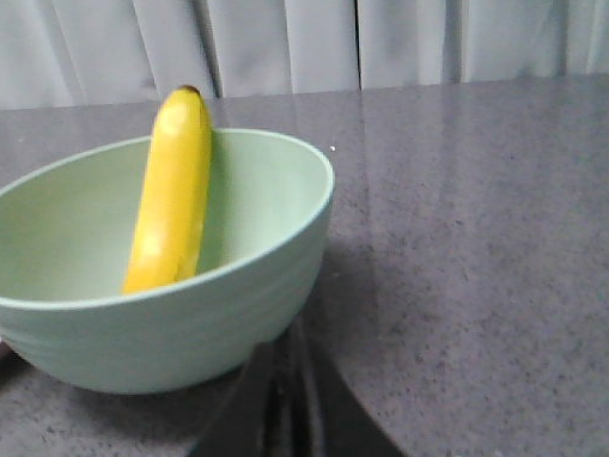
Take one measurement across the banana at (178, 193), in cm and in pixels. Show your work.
True size ≈ 4.0 cm
Endpoints: (143, 187), (207, 199)
Apparent size = √((207 − 143)² + (199 − 187)²) = 65 px
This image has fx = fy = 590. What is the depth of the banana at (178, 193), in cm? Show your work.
Depth = focal length × true size ÷ apparent size = 590 × 4.0 ÷ 65 = 36.3 cm
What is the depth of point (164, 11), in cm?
76.3
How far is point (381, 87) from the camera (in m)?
0.759
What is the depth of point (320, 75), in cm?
77.2
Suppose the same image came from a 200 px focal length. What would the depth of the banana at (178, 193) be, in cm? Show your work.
Depth = focal length × true size ÷ apparent size = 200 × 4.0 ÷ 65 = 12.3 cm
